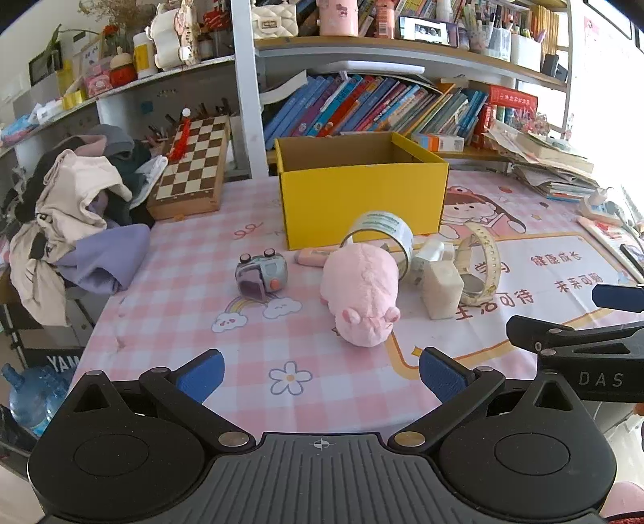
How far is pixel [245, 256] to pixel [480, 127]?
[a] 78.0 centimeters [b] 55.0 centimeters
[a] 78.0 centimeters
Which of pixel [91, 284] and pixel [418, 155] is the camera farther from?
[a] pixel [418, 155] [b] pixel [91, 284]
[a] pixel [418, 155]
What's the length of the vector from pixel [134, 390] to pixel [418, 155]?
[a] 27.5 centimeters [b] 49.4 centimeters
[b] 49.4 centimeters
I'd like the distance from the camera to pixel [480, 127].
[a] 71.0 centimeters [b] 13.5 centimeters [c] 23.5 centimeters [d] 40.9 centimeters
[a] 71.0 centimeters
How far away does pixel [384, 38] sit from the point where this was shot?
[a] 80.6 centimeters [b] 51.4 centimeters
[b] 51.4 centimeters
